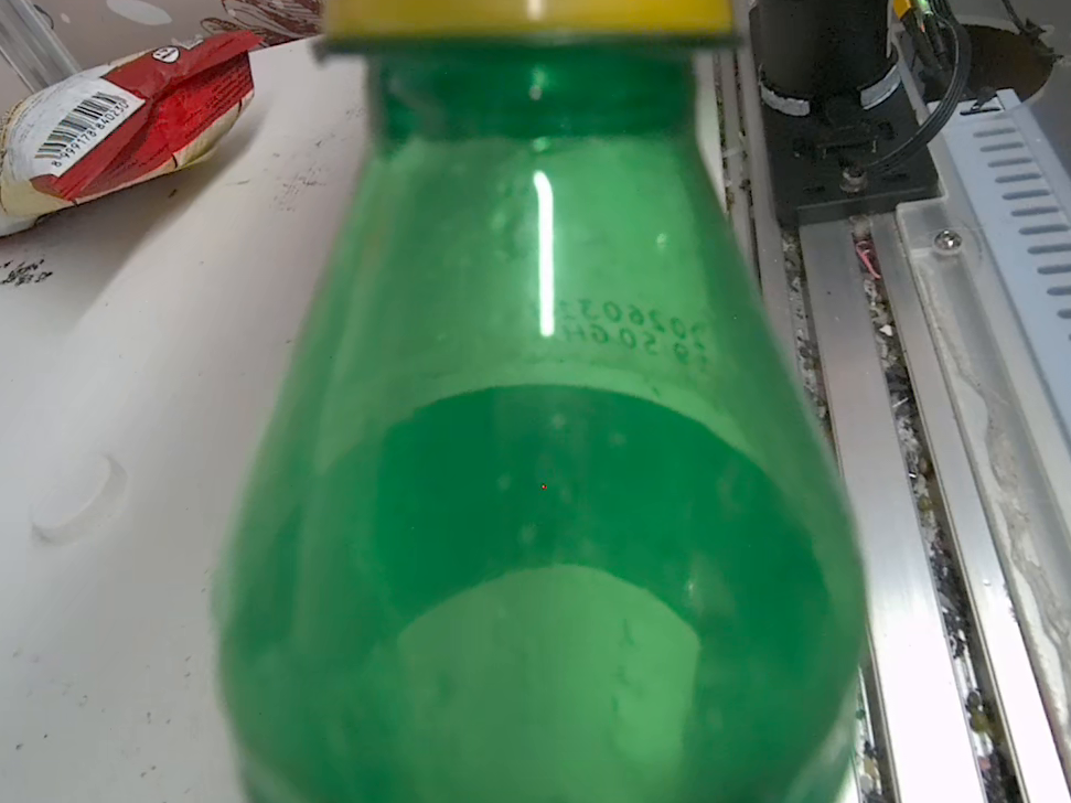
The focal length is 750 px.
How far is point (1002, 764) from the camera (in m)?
0.198
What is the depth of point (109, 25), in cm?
79.4
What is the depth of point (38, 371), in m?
0.444
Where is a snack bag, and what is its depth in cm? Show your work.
Location: (132, 118)
Edge pixels: (81, 71), (126, 186)
Size in the image = √((126 − 81)² + (186 − 71)²) = 123 px
Physical size ≈ 7.8 cm
Depth = focal length × physical size ÷ size in the image = 750 × 7.8 ÷ 123 = 47.6 cm
